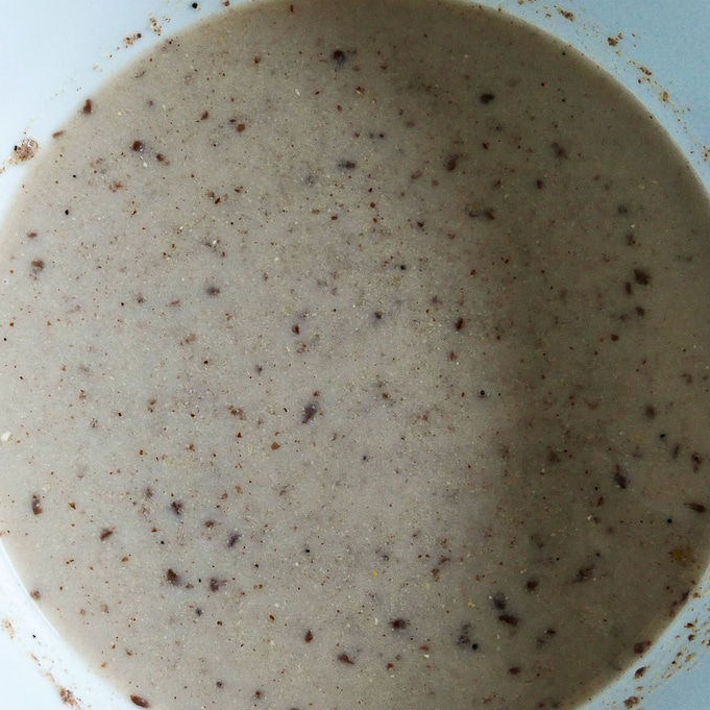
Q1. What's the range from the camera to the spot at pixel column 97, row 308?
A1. It's roughly 0.397 m from the lens.

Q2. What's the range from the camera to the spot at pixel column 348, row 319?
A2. It's roughly 0.393 m from the lens.

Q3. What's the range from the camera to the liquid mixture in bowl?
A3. It's roughly 0.393 m from the lens.

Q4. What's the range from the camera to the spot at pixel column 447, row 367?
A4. It's roughly 0.394 m from the lens.

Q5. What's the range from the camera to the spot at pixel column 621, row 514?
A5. It's roughly 0.397 m from the lens.

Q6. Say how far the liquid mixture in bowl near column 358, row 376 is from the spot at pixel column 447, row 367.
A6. About 0.020 m apart.

